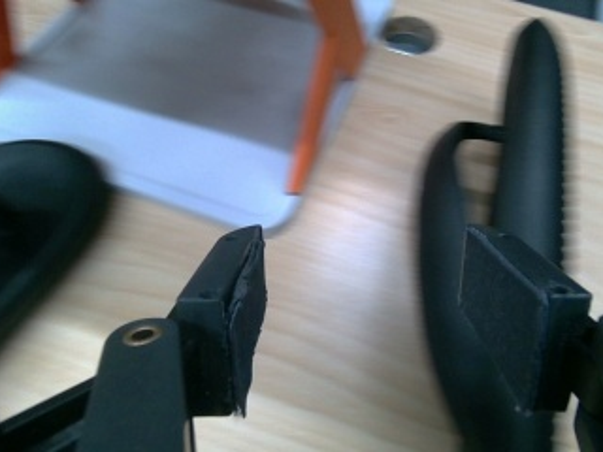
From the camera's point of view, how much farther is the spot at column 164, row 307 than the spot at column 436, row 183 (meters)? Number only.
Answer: 0.033
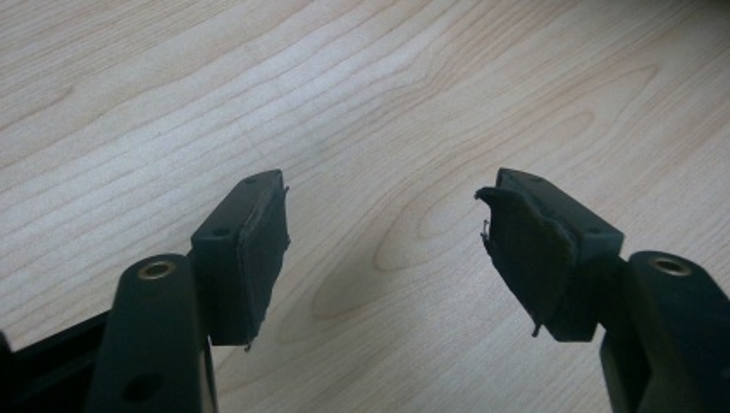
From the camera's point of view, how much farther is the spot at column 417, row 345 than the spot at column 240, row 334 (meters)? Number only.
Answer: 0.062
